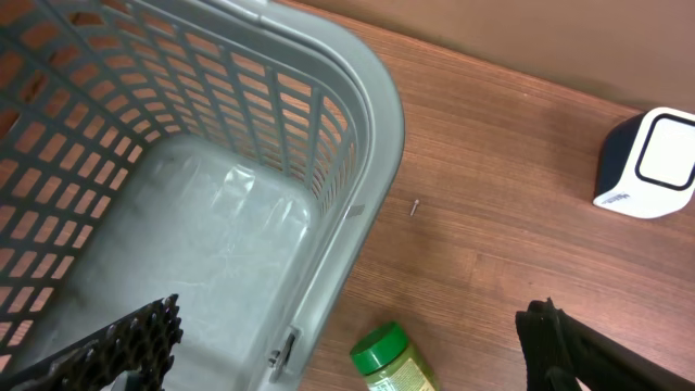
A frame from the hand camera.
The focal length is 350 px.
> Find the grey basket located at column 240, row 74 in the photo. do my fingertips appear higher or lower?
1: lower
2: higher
1
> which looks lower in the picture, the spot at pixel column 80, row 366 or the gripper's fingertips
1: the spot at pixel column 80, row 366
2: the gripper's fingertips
1
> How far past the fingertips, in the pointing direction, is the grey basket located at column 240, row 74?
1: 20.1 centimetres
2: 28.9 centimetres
1
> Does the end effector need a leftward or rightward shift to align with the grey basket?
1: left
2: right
1
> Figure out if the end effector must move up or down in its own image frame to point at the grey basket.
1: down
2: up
2
